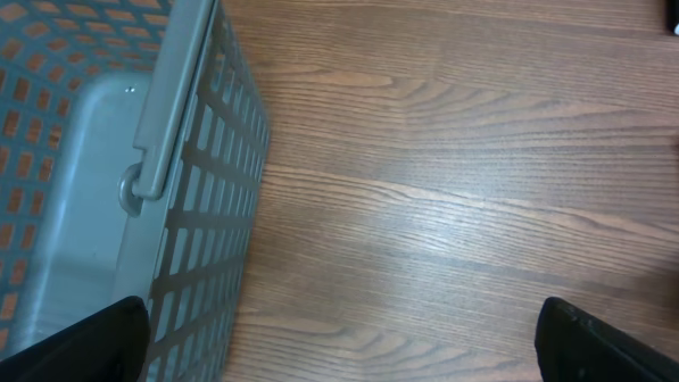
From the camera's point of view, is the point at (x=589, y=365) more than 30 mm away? yes
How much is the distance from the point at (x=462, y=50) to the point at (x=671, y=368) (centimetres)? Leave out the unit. 42.0
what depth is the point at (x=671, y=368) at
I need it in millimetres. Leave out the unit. 62
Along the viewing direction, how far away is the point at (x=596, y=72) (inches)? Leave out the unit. 16.1
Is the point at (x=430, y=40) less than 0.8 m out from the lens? yes
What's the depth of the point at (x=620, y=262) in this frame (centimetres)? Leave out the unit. 38.4
